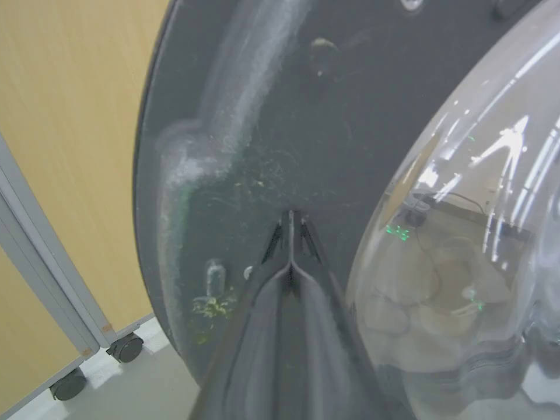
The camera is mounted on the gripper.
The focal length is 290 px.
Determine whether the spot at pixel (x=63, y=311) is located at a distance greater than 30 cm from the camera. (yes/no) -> Yes.
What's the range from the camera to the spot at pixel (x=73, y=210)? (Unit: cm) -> About 54.9 cm from the camera.
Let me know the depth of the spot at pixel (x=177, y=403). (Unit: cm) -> 61.0 cm, roughly.
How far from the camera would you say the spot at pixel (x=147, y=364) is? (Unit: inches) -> The camera is 27.7 in from the spot at pixel (x=147, y=364).
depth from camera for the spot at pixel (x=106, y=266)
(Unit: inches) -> It's about 24.5 in away.
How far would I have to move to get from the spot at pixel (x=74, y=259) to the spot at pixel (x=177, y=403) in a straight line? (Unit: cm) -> Around 36.5 cm, point to point.
